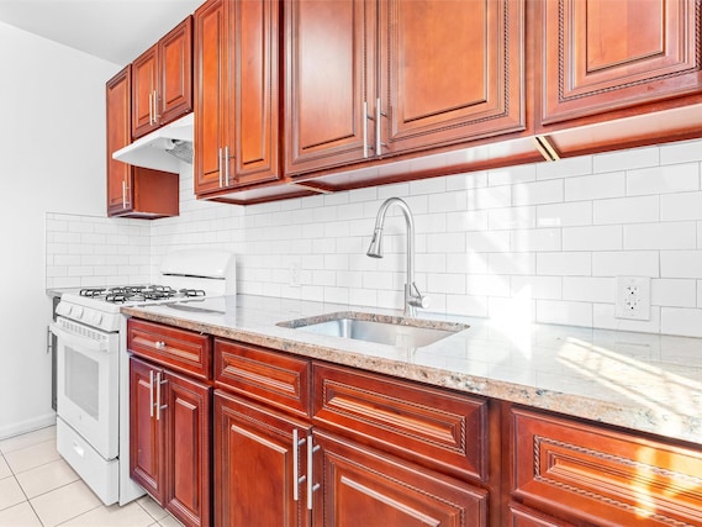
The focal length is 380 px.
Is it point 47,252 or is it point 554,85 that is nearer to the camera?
point 554,85

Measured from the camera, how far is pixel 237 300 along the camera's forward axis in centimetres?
201

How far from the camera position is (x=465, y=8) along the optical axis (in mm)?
1074

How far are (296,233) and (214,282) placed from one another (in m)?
0.63

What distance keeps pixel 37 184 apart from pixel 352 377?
2.81 meters

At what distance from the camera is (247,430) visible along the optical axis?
49.0 inches

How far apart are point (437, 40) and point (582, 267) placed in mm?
831

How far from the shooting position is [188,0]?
6.97 ft

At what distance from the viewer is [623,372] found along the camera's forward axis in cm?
75

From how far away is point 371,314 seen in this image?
1547mm

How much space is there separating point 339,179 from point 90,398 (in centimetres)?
162

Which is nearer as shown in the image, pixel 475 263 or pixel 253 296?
pixel 475 263

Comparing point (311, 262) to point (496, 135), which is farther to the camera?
point (311, 262)

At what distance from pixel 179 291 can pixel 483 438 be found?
6.69 feet

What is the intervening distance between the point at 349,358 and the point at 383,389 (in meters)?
0.11

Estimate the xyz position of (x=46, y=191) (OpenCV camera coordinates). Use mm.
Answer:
(-2112, -495, 2616)

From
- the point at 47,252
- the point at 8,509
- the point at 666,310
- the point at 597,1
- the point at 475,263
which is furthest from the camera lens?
the point at 47,252

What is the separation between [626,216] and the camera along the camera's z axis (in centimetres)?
115

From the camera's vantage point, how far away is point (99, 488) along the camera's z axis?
69.6 inches

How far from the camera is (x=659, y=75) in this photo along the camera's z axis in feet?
2.68

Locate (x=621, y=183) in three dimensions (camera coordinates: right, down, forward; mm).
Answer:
(814, -241, 1159)

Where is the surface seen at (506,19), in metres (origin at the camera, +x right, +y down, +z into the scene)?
(0.41, -0.64, 1.00)

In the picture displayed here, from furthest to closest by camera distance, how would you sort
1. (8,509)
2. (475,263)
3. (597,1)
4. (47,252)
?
1. (47,252)
2. (8,509)
3. (475,263)
4. (597,1)
